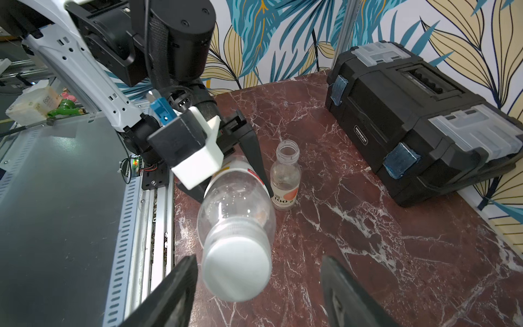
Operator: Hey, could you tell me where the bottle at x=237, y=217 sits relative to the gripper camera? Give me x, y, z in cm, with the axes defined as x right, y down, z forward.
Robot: (-1.2, 3.1, 10.9)
